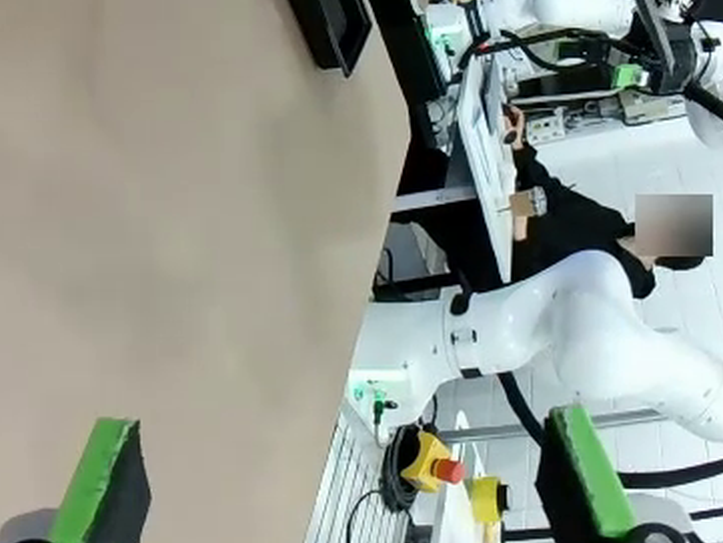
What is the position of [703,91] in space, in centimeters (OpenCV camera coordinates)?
(43.7, -22.4, 83.3)

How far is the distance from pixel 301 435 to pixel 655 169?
3.717 meters

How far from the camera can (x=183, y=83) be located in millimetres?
460

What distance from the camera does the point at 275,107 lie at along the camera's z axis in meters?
0.588

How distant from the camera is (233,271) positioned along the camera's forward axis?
1.598 feet

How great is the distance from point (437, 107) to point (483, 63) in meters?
0.531

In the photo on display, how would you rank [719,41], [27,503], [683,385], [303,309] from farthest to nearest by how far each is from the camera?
[683,385] > [719,41] > [303,309] > [27,503]

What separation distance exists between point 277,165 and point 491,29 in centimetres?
150.0

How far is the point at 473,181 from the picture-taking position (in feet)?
6.860

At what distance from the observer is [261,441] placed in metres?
0.488

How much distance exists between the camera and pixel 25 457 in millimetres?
290

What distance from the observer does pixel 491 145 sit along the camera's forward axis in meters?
2.279

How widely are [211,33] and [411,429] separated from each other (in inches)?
31.61

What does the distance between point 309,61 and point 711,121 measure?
53.9cm

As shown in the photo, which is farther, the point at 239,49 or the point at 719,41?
the point at 719,41

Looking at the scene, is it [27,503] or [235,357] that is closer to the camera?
[27,503]

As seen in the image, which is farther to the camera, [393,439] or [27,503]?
[393,439]

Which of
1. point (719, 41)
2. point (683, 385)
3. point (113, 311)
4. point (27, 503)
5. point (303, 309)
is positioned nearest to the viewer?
point (27, 503)

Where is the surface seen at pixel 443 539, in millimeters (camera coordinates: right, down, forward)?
(142, 465, 1196)

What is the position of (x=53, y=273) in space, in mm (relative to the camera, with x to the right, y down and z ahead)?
(-147, 2, 326)

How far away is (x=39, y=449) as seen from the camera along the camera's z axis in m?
0.298

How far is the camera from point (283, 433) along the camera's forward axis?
1.698ft

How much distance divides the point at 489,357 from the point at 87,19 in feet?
2.312
